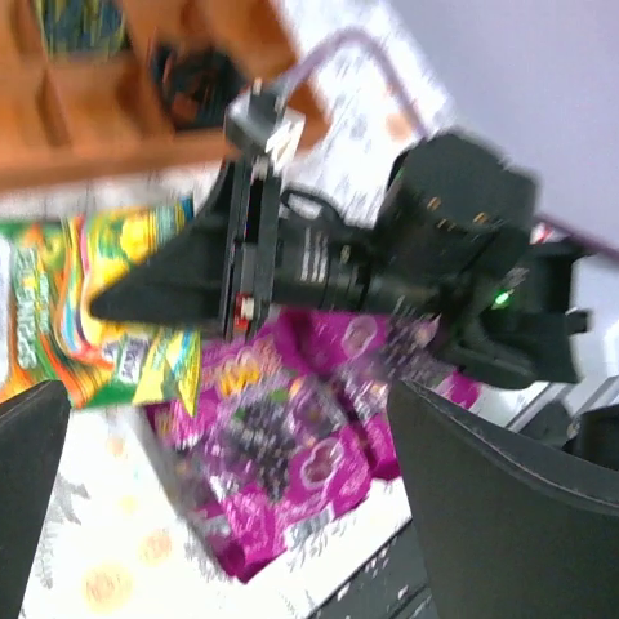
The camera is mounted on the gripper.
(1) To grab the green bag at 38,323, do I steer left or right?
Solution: left
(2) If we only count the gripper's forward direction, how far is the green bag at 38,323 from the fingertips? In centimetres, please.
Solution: 11.7 centimetres
